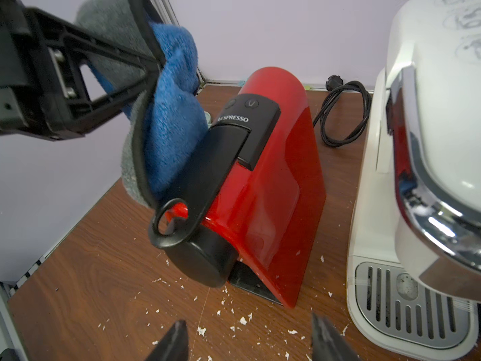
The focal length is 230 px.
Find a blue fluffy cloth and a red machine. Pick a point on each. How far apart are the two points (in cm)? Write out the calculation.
Blue fluffy cloth: pixel (174, 118), depth ≈ 17.4 cm
Red machine: pixel (242, 204), depth ≈ 16.9 cm
Difference in the image plane ≈ 8.0 cm
Depth difference = 17.4 - 16.9 = 0.5 cm
Total distance = sqrt(difference in the image plane^2 + depth difference^2) = sqrt(8.0^2 + 0.5^2) = 8.0 cm
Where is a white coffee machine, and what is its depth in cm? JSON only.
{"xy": [453, 242], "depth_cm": 8.6}
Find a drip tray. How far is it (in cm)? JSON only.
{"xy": [426, 318], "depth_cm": 22.7}
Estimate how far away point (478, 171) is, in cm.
8.5
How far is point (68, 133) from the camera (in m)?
0.163
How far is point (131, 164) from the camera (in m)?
0.160
